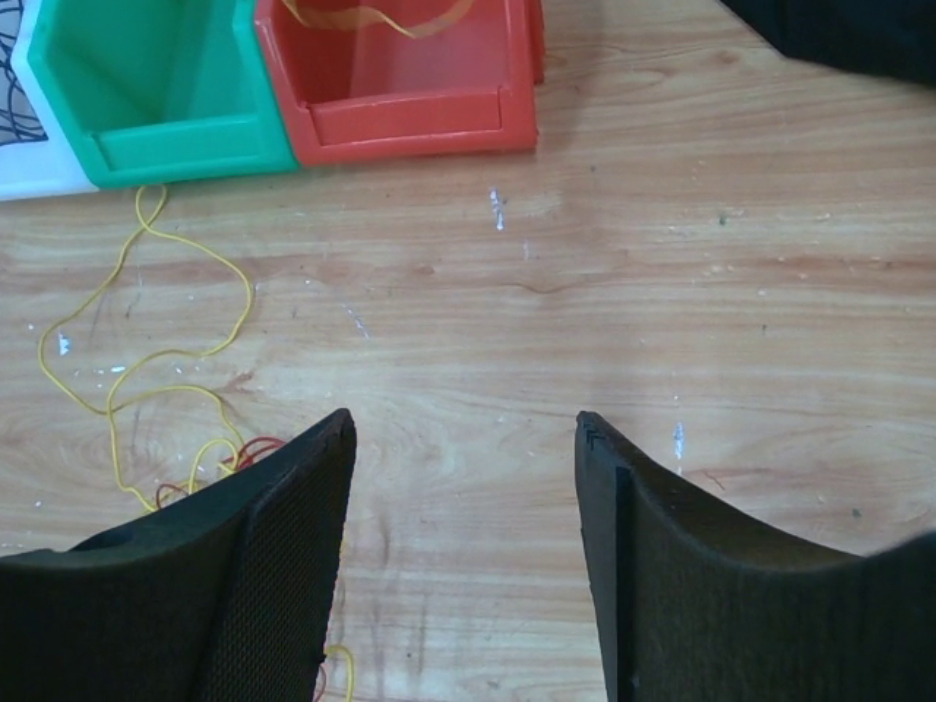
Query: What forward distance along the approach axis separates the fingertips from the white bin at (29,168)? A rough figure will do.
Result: Estimated 21 centimeters.
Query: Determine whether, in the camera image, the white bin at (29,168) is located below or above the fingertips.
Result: In the camera image, the white bin at (29,168) is above the fingertips.
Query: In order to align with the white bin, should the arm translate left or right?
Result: Looks like left.
